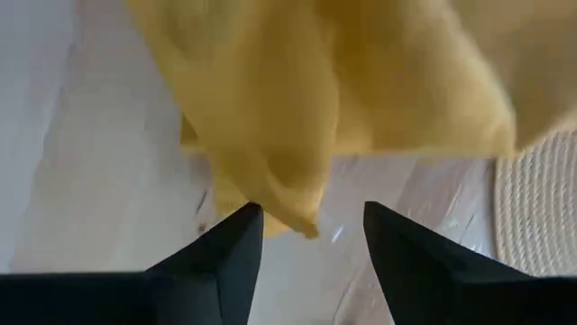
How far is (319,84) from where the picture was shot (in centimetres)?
13.1

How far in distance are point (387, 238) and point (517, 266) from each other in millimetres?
136

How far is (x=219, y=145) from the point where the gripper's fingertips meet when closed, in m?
0.052

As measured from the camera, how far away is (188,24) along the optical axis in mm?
129

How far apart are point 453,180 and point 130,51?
17.5cm

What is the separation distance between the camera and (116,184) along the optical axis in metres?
0.146

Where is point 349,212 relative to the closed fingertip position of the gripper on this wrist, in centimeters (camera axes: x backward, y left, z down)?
(-4.7, -2.2, 0.7)

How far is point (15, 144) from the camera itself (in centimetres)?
14.0

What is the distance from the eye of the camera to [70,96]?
0.454 feet

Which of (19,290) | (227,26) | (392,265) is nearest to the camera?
(19,290)

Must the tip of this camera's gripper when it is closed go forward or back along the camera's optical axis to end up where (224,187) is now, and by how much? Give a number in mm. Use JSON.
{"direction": "forward", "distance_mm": 39}

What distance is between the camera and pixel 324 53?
13.3cm

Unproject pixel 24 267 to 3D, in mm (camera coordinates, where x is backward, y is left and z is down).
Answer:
(-150, 136, 53)

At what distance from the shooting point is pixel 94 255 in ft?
0.497

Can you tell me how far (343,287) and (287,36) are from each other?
0.133 m

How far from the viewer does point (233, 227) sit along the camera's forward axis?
0.261 ft

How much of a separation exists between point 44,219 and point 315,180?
138 millimetres

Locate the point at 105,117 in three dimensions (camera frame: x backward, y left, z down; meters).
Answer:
(-0.141, 0.089, -0.022)

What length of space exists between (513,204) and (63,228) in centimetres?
23.9

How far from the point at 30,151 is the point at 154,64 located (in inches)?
2.92

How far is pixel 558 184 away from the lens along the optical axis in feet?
0.522

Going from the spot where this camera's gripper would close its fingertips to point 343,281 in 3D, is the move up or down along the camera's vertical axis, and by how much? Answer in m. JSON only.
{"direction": "down", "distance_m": 0.046}

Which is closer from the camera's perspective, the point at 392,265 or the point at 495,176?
the point at 392,265

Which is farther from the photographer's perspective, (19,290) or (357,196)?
(357,196)

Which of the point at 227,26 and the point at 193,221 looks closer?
the point at 227,26

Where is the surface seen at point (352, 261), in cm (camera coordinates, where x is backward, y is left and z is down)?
(-16.1, -3.5, 5.3)

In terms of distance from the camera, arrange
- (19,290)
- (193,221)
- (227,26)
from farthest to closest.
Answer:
(193,221) > (227,26) > (19,290)
